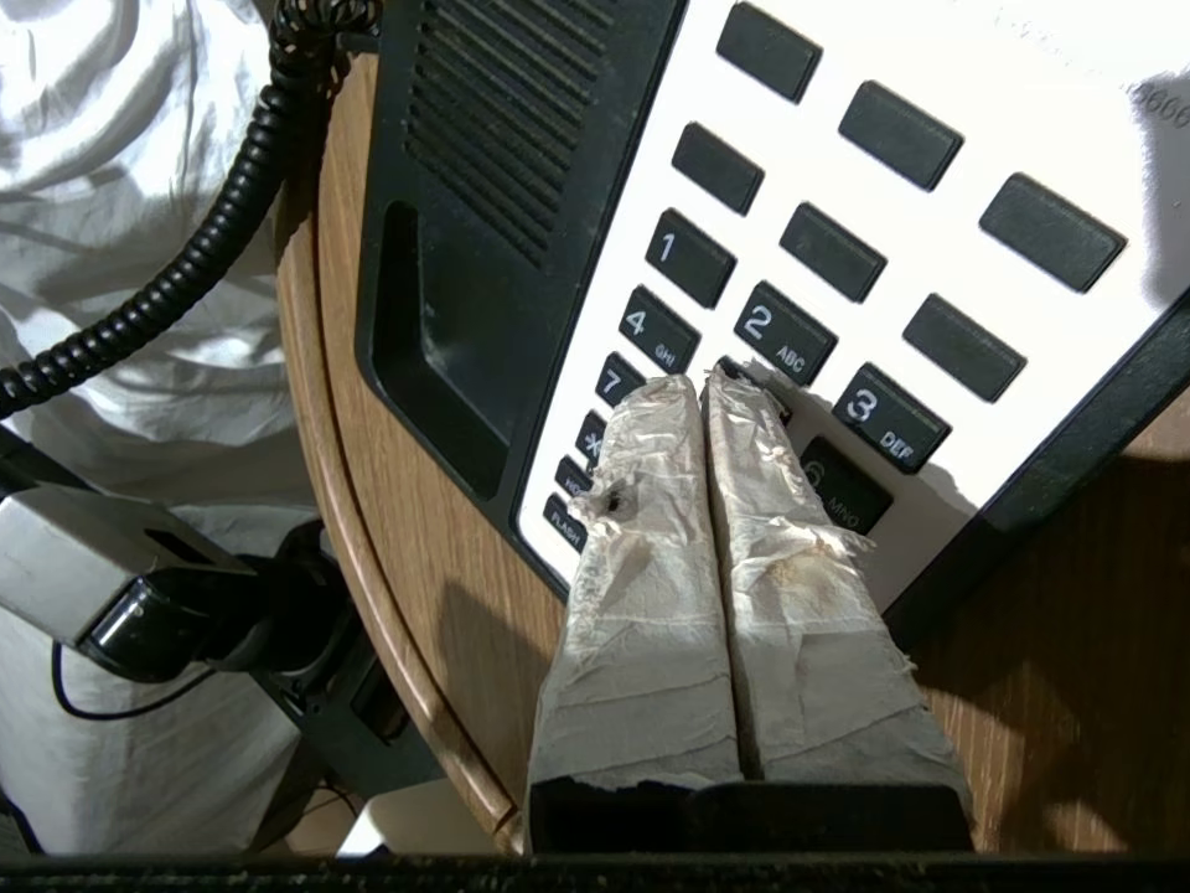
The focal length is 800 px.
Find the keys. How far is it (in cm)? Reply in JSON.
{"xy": [787, 334], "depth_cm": 11.7}
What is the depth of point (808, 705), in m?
0.072
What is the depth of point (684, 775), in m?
0.066
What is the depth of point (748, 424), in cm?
11.1
